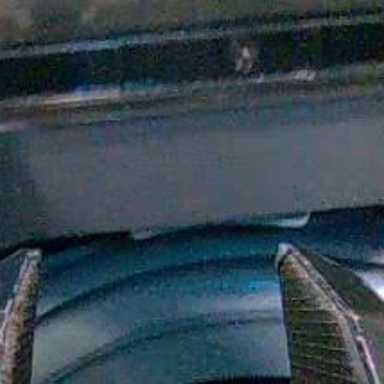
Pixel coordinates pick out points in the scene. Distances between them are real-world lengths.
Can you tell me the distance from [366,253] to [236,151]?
0.121 meters

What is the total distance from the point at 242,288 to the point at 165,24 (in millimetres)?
165

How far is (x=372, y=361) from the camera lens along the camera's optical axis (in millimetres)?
83

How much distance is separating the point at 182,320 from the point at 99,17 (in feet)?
0.627

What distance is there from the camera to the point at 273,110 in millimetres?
376

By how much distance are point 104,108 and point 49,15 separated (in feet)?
0.183

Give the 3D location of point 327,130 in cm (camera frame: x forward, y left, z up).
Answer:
(38.7, -6.7, 3.2)

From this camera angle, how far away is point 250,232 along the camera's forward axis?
0.424 metres

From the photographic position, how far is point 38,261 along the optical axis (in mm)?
100

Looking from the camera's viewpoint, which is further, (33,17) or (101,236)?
(101,236)

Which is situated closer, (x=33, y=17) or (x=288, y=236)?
(x=33, y=17)

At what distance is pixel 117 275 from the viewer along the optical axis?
1.404 feet

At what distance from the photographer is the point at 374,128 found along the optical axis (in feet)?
1.285

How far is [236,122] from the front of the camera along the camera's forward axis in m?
0.373

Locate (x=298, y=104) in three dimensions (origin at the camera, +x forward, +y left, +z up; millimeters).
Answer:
(379, -52, 44)

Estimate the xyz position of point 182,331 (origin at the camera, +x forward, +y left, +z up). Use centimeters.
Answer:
(45.6, 0.7, -8.5)

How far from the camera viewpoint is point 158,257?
432 millimetres

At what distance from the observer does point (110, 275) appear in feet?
1.399

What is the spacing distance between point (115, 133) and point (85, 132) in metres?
0.015

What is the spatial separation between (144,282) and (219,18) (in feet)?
0.520
